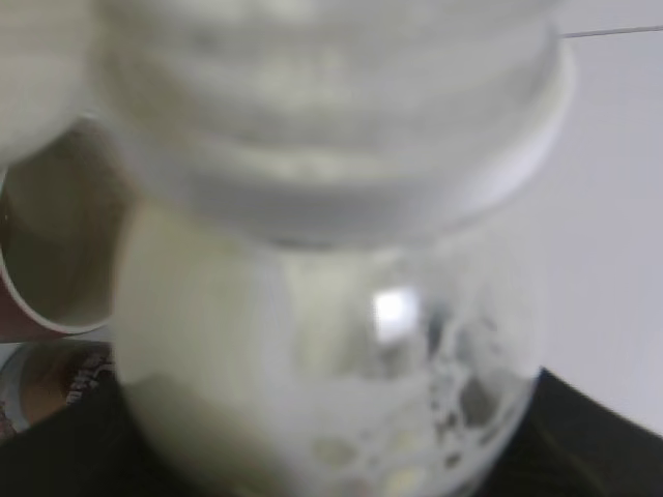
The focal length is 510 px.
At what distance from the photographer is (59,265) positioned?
206 mm

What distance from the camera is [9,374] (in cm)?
23.2

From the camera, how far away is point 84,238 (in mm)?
213

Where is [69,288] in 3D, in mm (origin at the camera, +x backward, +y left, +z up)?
(-198, 102, -23)

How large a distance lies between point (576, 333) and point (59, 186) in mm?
333

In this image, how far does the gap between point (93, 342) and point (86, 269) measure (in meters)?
0.068

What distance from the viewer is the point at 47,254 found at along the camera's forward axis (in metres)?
0.210

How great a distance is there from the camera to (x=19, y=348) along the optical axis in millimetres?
244

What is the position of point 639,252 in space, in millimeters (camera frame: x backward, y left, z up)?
(-355, -211, -16)

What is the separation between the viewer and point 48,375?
0.745 ft

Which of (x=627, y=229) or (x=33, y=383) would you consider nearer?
(x=33, y=383)

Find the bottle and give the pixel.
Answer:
(332,260)

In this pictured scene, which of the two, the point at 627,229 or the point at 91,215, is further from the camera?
the point at 627,229

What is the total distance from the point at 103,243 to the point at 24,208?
35 millimetres

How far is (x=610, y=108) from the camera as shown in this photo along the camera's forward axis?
1.247ft

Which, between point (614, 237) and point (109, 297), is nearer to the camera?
point (109, 297)

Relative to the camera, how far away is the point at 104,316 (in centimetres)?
18.8

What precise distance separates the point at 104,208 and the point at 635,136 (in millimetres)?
355
